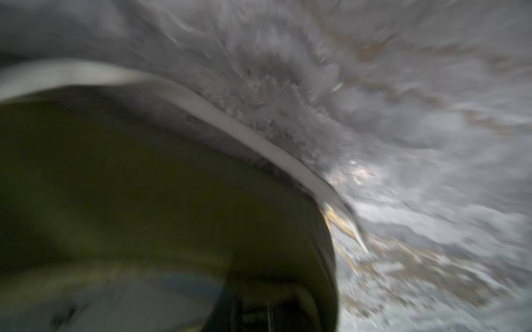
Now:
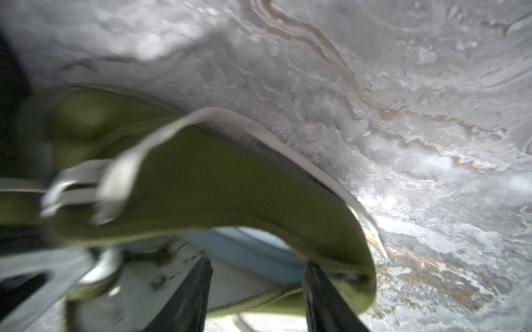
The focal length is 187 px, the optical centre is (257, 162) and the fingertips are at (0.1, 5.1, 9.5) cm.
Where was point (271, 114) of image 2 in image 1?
[197, 70]
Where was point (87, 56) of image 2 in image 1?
out of view
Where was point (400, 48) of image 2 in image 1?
out of view
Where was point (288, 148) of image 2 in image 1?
[229, 119]
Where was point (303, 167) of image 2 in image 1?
[252, 147]
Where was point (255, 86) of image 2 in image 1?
[166, 26]
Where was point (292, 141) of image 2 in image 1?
[233, 109]
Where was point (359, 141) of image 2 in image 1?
[327, 100]
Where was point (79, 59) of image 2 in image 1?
out of view
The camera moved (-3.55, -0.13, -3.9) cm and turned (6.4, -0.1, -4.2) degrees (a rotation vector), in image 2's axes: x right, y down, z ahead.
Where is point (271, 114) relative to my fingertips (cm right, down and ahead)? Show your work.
In image 1: (197, 70)
Lens distortion: small
Corrected for the turn = (197, 70) rotated by (-6.4, 0.1, 4.2) degrees = (206, 91)
Disparity in x = 206 - 271 = -65 px
Pixels from centre = 206 - 257 = -51 px
Depth = (focal length * move right - pixels from centre * move ahead) / disparity = (187 * (-3.55) - (-51) * (-3.9)) / (-65) = (-663.85 - 198.9) / (-65) = -862.75 / (-65) = 13.3 cm
Right of the camera ≈ 0.9 cm
Down from the camera ≈ -3.2 cm
From the fingertips = (right, down, depth) - fingertips = (0.9, -3.2, 13.3) - (0.1, 5.1, 9.5) = (0.8, -8.3, 3.8) cm
Would closing now pinch that exact spot? no
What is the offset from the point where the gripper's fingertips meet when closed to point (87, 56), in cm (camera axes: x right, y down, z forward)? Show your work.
In image 1: out of view, so can't triangulate
Estimated depth ≈ 14.6 cm
Right of the camera ≈ -13.4 cm
Down from the camera ≈ -7.8 cm
From the fingertips = (right, down, depth) - fingertips = (-13.4, -7.8, 14.6) - (0.1, 5.1, 9.5) = (-13.5, -12.9, 5.1) cm
Would closing now pinch that exact spot? no
